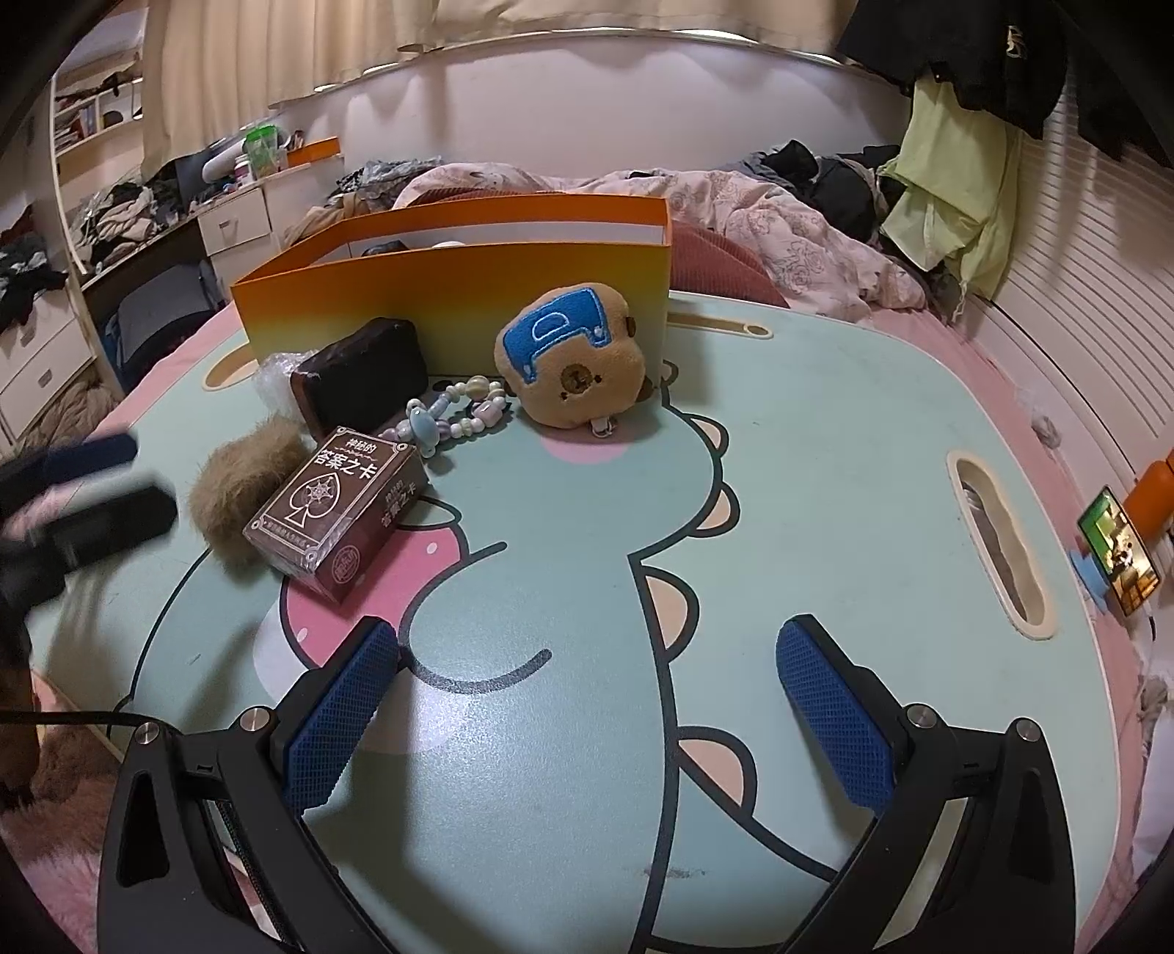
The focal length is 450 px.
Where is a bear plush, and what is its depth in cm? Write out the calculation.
Position in the image: (569, 356)
Edge pixels: (540, 296), (607, 419)
Size in pixels = sqrt((607 - 540)**2 + (419 - 296)**2) = 140 px
Physical size ~ 5.1 cm
Depth = focal length * physical size / size in pixels = 450 * 5.1 / 140 = 16.4 cm
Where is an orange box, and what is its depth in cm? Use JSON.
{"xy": [527, 246], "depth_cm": 14.8}
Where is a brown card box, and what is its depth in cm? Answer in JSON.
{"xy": [323, 528], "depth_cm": 11.4}
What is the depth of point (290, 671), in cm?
10.2
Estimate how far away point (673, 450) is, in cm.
16.4
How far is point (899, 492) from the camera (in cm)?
14.6
